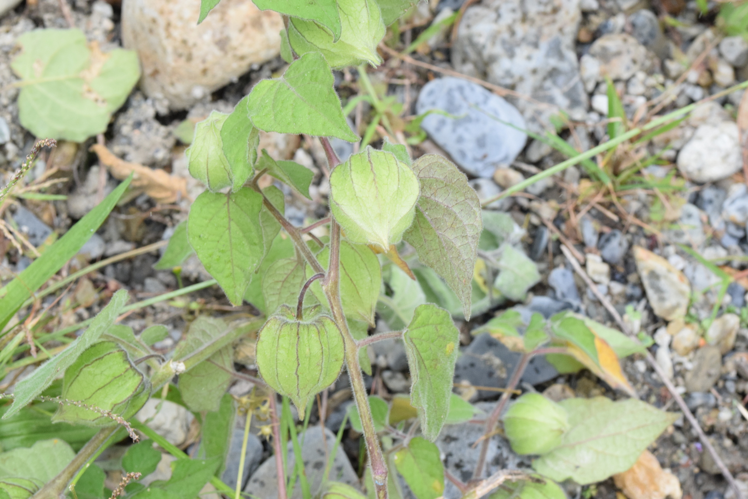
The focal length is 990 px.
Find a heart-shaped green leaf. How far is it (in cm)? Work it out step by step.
Pixel: (446, 224)
Edge pixels: (434, 154), (466, 317)
Span in pixels = sqrt((466 - 434)**2 + (317 - 154)**2) = 166 px
True span ~ 4.5 cm
Depth = focal length * true span / span in pixels = 990 * 4.5 / 166 = 26.8 cm
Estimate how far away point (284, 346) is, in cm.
26.3
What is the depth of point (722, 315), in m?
0.405
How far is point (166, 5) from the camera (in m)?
0.407
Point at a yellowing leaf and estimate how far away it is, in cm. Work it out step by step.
Pixel: (431, 365)
Edge pixels: (431, 303), (432, 440)
Span in pixels = sqrt((432 - 431)**2 + (440 - 303)**2) = 137 px
True span ~ 3.8 cm
Depth = focal length * true span / span in pixels = 990 * 3.8 / 137 = 27.5 cm
